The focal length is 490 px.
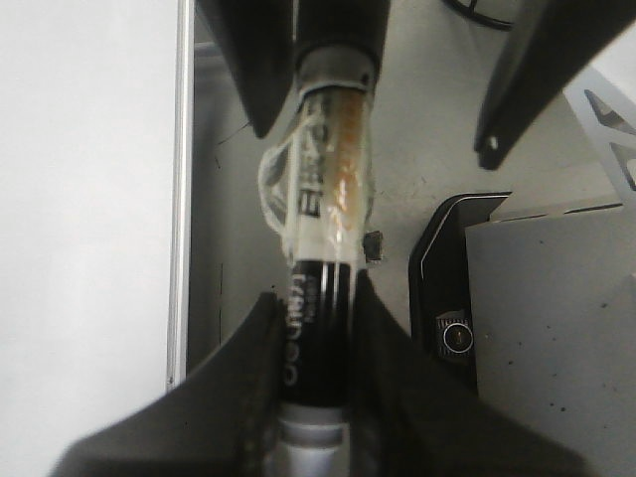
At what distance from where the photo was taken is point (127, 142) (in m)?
0.378

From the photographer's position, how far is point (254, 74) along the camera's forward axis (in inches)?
4.42

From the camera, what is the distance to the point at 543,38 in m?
0.086

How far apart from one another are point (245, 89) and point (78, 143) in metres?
0.277

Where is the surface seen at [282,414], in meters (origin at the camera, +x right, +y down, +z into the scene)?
(-0.007, 0.041, 0.101)

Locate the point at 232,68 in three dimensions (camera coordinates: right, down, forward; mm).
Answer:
(-19, -33, 108)

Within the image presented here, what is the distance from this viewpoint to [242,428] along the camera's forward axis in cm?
6.2

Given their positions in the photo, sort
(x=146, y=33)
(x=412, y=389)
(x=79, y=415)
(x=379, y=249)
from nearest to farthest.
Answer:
(x=412, y=389)
(x=79, y=415)
(x=146, y=33)
(x=379, y=249)

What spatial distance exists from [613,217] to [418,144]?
0.615 meters

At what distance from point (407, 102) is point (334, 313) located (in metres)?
1.068

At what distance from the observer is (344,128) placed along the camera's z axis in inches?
4.40

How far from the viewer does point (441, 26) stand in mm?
1148

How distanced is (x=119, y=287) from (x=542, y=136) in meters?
0.967

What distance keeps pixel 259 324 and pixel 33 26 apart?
1.058ft

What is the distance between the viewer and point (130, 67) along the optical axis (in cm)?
38.8

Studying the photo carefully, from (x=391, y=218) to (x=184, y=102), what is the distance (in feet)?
2.295

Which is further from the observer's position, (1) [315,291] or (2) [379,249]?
(2) [379,249]

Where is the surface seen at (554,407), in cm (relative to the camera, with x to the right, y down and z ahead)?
(28.2, 23.0, 59.0)

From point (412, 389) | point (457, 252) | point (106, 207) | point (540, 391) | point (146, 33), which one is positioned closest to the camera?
point (412, 389)

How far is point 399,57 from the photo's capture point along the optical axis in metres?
1.142

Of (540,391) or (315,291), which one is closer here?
(315,291)

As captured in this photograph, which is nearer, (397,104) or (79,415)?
(79,415)

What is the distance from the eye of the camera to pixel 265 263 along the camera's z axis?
1072mm
